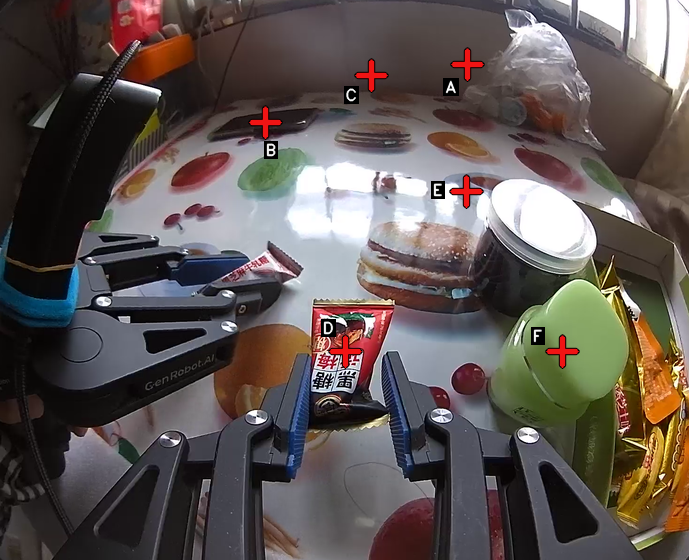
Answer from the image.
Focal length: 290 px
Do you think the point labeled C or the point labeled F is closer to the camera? The point labeled F, by the look of it.
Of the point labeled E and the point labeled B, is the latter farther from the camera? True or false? true
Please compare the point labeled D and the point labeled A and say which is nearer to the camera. It's the point labeled D.
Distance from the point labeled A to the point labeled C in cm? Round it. 19 centimetres
